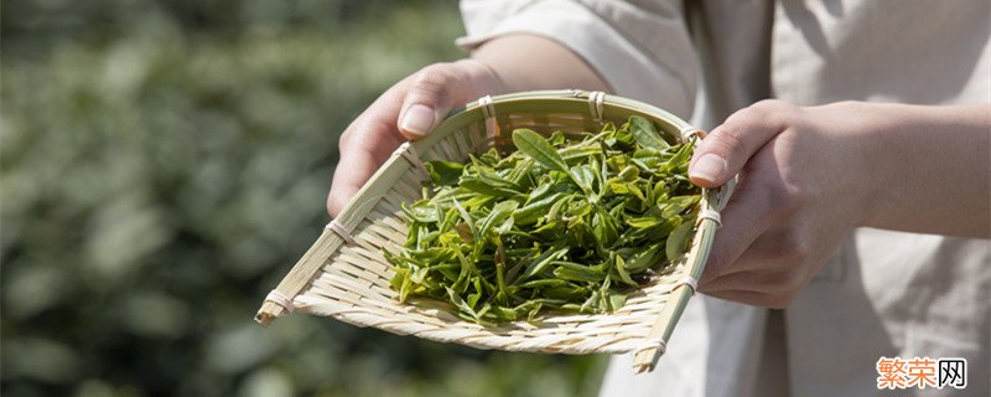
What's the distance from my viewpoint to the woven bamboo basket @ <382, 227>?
~1056 mm.
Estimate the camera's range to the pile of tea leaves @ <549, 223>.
~1014 mm.
